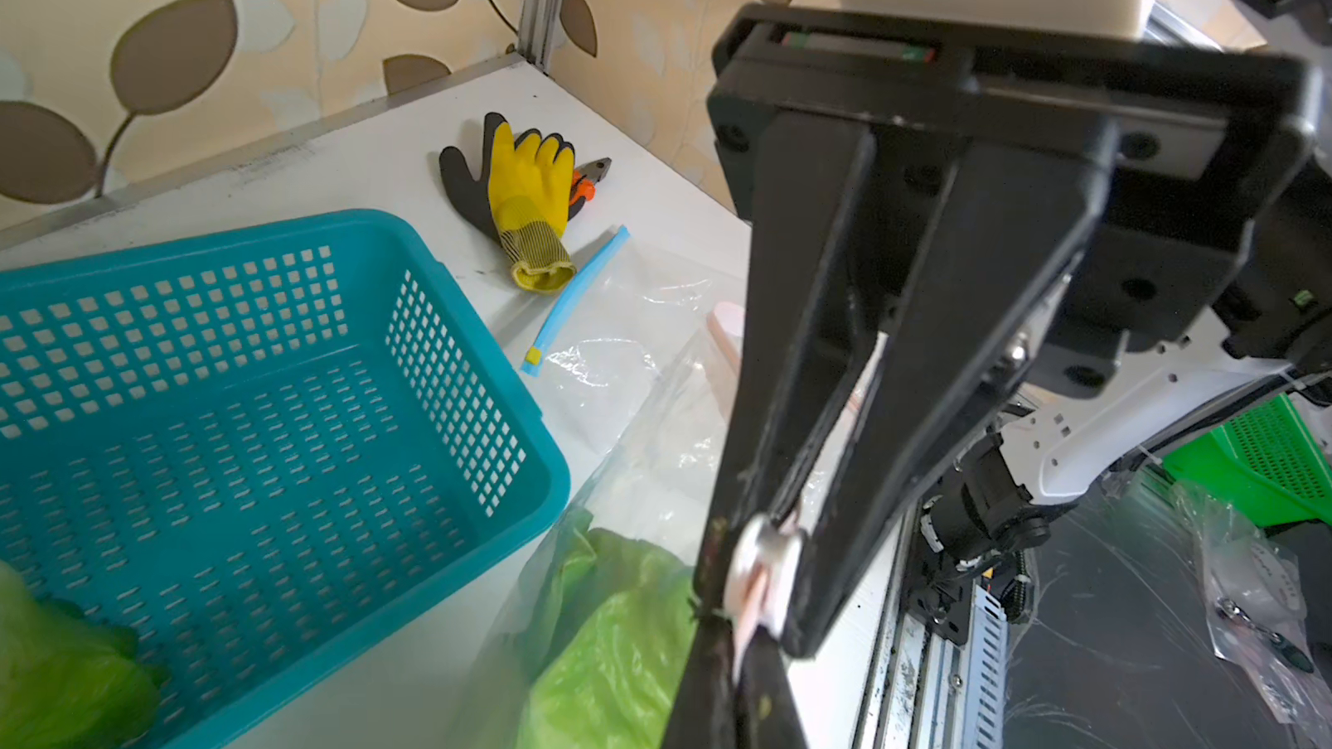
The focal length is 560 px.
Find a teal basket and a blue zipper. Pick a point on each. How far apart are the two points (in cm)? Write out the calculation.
Teal basket: at (243, 393), depth ≈ 39.9 cm
Blue zipper: at (574, 298), depth ≈ 54.1 cm
Offset across the image ≈ 21.1 cm
Depth offset = 54.1 - 39.9 = 14.2 cm
Total distance = √(offset across the image² + depth offset²) = √(21.1² + 14.2²) = 25.4 cm
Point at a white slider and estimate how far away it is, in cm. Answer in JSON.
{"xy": [765, 573], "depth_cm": 9.4}
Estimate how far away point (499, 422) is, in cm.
38.5
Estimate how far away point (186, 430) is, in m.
0.371
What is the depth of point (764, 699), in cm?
7.3
